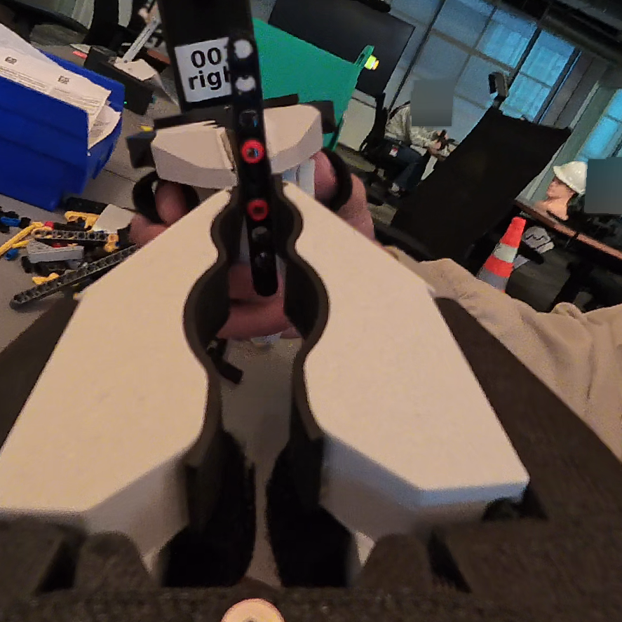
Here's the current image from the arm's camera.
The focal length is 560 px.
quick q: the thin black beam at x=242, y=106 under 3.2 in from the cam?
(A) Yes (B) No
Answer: (B)
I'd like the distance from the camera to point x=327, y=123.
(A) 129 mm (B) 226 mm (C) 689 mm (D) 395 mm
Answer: (B)
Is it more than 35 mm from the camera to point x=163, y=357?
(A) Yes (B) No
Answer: (A)
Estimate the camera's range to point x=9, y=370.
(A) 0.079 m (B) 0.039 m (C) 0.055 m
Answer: (A)
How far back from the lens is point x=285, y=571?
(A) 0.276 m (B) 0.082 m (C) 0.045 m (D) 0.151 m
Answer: (A)
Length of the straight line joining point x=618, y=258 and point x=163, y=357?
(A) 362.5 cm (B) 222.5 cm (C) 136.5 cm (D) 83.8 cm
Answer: (A)
